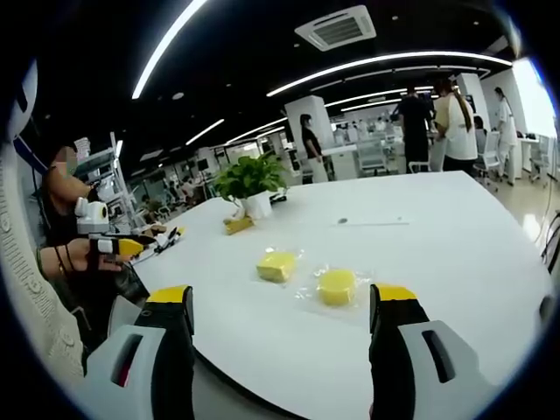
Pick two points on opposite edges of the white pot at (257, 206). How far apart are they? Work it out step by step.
Real size ≈ 13.2 cm
Opposite edges: (246, 210), (270, 202)
Size in pixels = √((270 - 246)² + (210 - 202)²) = 25 px
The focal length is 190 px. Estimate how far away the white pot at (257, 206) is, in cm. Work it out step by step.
Distance from the camera = focal length × real size / size in pixels = 190 × 13.2 / 25 = 100.3 cm
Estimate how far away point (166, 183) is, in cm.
527.9
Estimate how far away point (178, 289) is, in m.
0.093
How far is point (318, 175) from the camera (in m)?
3.479
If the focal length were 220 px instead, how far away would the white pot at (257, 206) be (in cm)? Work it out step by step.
Distance from the camera = focal length × real size / size in pixels = 220 × 13.2 / 25 = 116.2 cm
